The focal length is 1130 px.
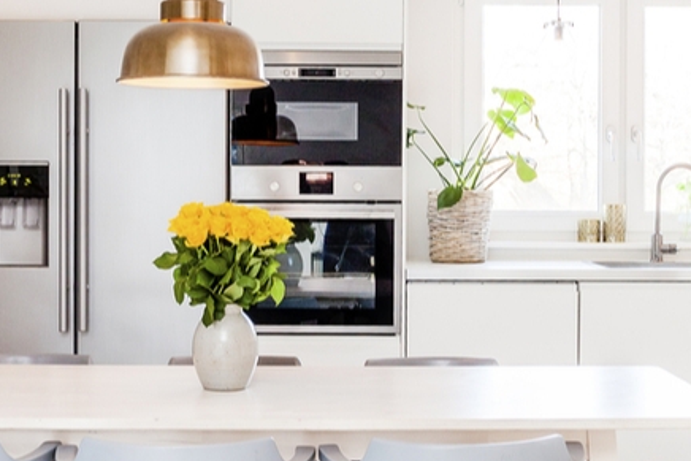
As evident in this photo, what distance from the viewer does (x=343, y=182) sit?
412 cm

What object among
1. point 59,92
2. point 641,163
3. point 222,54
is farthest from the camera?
point 641,163

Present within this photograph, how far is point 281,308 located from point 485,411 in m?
1.89

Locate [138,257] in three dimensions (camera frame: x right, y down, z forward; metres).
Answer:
(-0.74, 0.10, 4.07)

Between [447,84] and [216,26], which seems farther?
[447,84]

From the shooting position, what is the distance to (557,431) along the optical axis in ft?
7.83

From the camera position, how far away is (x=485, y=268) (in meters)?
4.14

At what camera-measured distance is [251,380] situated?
8.74ft

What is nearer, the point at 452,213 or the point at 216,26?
the point at 216,26

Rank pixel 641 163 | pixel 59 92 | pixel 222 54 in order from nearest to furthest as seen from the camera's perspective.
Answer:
pixel 222 54, pixel 59 92, pixel 641 163

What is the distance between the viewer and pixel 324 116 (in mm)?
4143

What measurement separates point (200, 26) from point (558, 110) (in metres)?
2.75

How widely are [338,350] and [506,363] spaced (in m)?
0.61

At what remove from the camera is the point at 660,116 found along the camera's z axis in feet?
15.8

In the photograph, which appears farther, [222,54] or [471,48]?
[471,48]

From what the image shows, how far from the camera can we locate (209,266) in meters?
2.48

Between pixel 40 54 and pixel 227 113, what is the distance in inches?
27.3

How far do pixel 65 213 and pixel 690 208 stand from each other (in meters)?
2.58

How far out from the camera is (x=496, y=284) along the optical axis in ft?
13.4

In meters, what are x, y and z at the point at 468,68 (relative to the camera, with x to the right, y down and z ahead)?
(0.52, -0.68, 4.81)

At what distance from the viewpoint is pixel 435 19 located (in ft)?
15.6

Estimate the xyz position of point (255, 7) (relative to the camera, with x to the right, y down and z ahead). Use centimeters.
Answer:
(-32, -81, 411)

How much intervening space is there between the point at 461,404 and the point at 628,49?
2866mm
